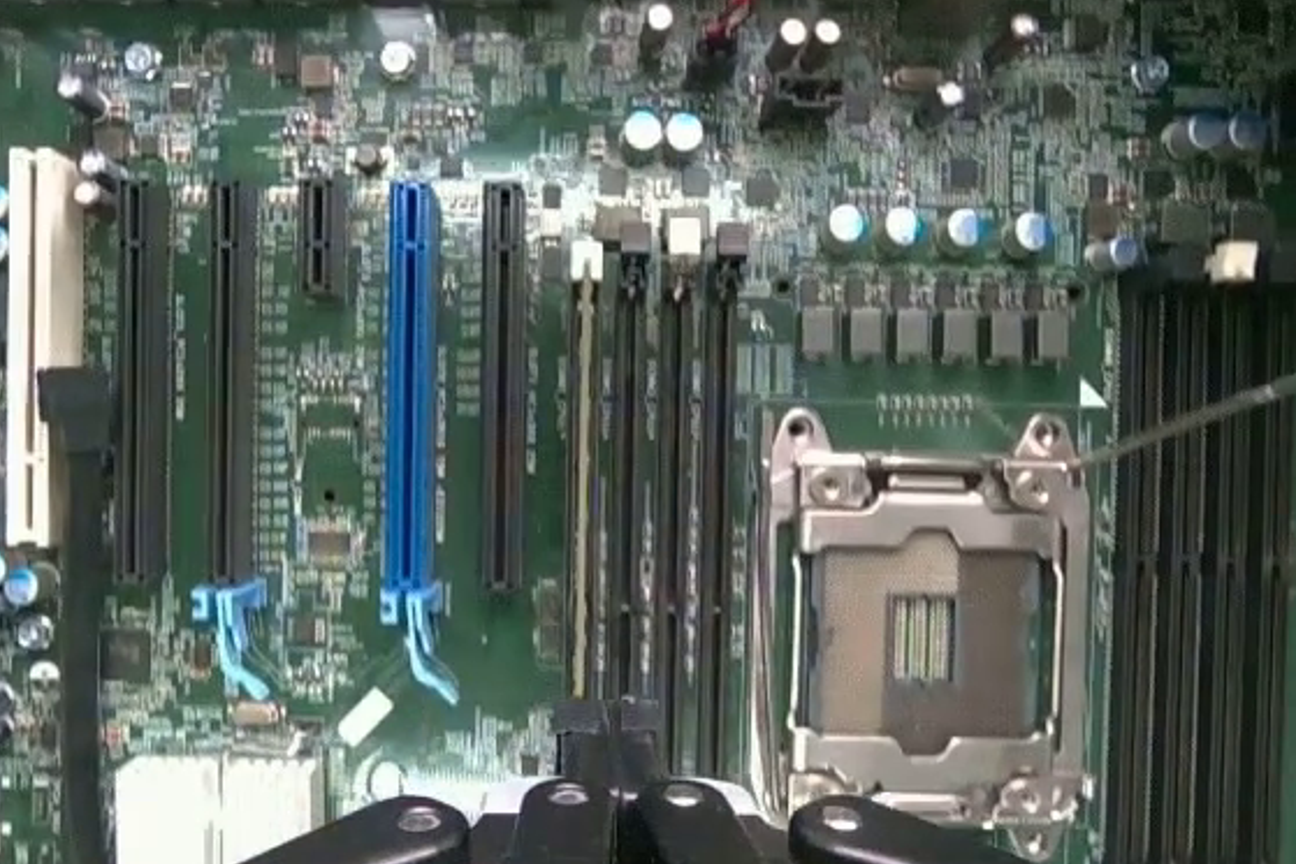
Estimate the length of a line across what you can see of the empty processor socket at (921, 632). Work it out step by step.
Real span: about 7.6 cm
Edge pixels: (749, 627), (1086, 637)
Apparent span = sqrt((1086 - 749)^2 + (637 - 627)^2) = 337 px
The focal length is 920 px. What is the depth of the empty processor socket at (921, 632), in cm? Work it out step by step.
Distance = focal length * real span / apparent span = 920 * 7.6 / 337 = 20.7 cm
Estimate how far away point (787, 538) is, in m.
0.206
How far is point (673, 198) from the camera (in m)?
0.207
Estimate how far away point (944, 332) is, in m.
0.200
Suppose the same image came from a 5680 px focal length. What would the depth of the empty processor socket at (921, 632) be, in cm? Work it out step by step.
Distance = focal length * real span / apparent span = 5680 * 7.6 / 337 = 128.1 cm
